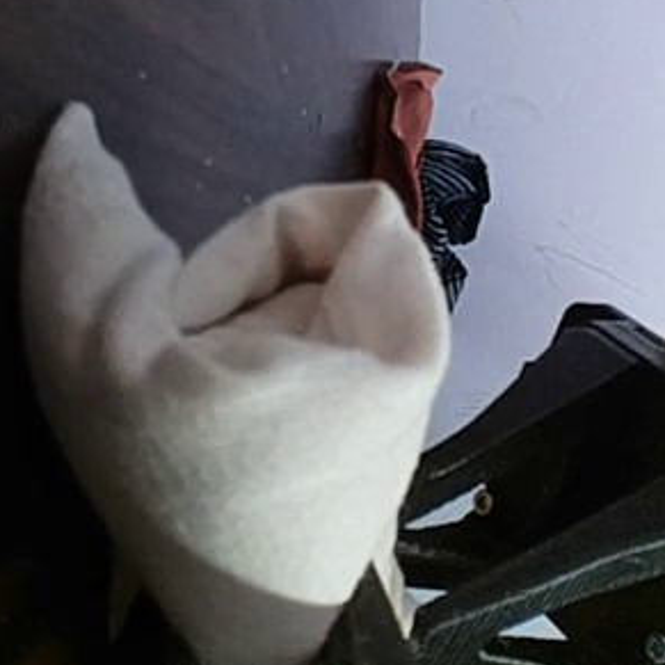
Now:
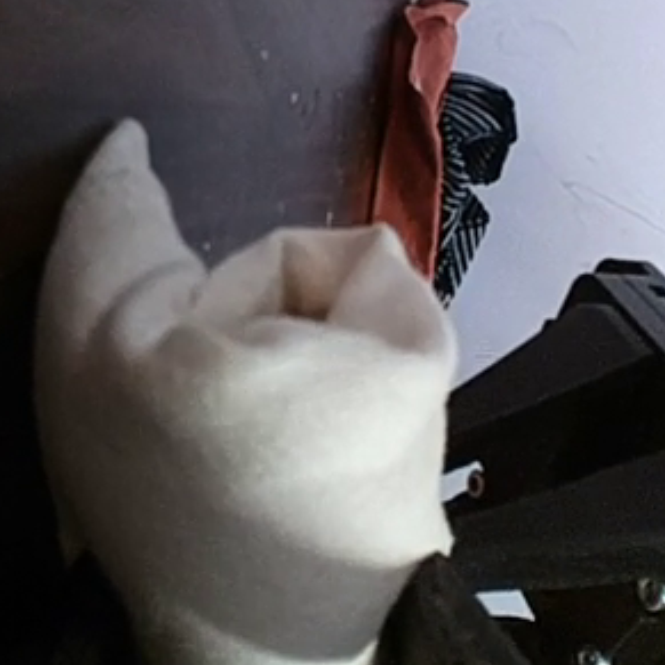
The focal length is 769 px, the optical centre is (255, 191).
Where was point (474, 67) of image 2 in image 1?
[449, 136]
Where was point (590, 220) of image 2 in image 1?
[561, 280]
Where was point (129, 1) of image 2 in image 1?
[210, 0]
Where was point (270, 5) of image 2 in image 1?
[289, 34]
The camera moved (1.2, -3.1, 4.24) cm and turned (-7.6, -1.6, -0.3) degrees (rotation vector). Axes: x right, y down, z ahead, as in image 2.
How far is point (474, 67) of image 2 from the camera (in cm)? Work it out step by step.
Same point in image 1: (449, 136)
Lens distortion: too large to triangulate
Estimated depth ≈ 69.5 cm
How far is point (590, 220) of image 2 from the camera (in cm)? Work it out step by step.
Same point in image 1: (561, 280)
Lens distortion: too large to triangulate
Estimated depth ≈ 66.2 cm
